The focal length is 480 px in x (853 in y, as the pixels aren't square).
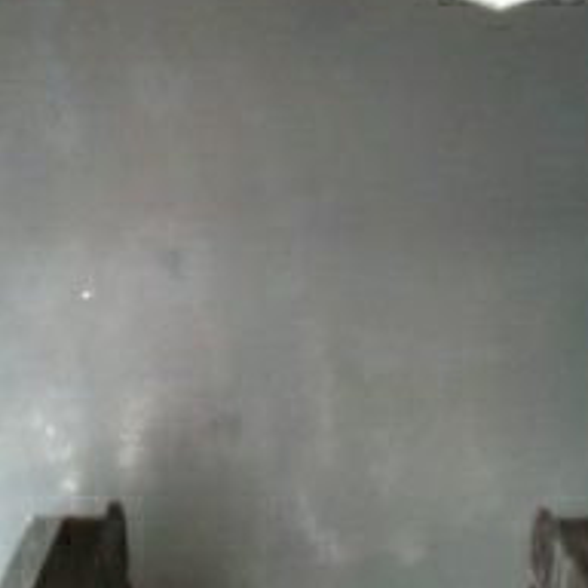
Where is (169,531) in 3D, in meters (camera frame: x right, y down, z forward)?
(-0.045, 0.049, 0.176)

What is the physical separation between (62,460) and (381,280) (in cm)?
11.5

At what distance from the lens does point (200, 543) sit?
0.584 feet

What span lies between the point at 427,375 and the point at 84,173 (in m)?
0.116

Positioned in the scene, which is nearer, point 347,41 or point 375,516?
point 347,41

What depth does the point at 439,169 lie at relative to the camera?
0.150 metres

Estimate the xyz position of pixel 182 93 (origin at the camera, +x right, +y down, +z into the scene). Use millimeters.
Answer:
(-33, -33, 142)

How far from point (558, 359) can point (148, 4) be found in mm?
146

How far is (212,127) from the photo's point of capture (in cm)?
14.5

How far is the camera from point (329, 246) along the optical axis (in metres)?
0.154

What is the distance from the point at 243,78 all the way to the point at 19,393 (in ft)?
0.315

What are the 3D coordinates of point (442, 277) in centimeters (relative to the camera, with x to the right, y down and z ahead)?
(4.8, -0.3, 15.8)

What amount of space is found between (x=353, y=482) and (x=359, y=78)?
0.080m

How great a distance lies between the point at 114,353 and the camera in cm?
16.0

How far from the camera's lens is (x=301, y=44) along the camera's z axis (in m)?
0.140

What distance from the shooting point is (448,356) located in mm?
164

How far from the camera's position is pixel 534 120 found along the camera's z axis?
147 millimetres

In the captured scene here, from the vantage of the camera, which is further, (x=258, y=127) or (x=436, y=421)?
(x=436, y=421)

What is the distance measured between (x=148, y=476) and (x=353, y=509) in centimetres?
7.4

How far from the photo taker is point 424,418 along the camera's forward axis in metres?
0.169

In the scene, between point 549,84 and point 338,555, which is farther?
point 338,555
